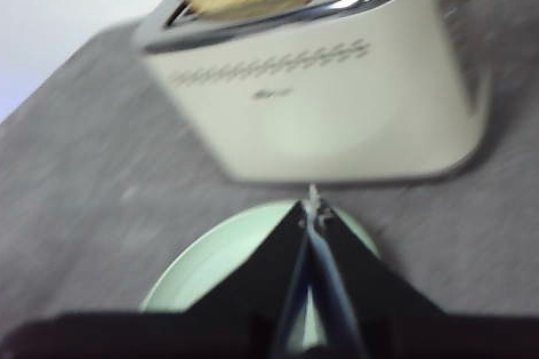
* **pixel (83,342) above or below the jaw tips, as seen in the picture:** below
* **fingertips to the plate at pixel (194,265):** left 4 in; down 8 in; forward 9 in
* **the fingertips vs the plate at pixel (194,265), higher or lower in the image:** higher
